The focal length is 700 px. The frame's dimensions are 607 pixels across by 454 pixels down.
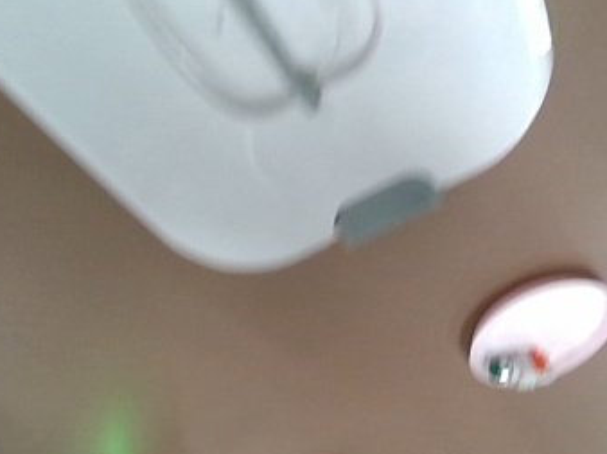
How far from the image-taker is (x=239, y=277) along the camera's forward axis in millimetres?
663

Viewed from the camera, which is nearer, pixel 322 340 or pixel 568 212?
pixel 568 212

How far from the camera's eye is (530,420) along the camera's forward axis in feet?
3.16

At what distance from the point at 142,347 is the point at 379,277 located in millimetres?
243

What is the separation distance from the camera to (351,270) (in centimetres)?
68.0

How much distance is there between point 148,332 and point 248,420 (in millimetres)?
204

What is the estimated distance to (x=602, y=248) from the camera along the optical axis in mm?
723

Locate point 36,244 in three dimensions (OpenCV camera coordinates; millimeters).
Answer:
(-212, 16, 599)

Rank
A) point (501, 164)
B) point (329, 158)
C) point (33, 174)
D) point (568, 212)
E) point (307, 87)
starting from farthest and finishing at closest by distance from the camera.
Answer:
1. point (568, 212)
2. point (501, 164)
3. point (33, 174)
4. point (329, 158)
5. point (307, 87)

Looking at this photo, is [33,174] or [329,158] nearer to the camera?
[329,158]

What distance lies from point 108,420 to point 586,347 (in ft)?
1.88

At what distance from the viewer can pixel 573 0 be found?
51.4cm

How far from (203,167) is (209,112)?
0.03 m

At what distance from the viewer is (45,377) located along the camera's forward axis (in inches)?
28.12

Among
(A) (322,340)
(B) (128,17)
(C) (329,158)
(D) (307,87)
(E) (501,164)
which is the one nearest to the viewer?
(B) (128,17)

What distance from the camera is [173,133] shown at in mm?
361

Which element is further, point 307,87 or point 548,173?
point 548,173

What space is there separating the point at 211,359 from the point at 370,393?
21.2 centimetres

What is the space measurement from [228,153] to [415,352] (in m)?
0.49

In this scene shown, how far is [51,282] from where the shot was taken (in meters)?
0.63

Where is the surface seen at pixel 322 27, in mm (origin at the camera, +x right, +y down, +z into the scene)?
(10, -92, 334)

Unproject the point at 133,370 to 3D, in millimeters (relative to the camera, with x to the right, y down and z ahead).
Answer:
(-170, 147, 729)

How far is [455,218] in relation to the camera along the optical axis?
25.71 inches
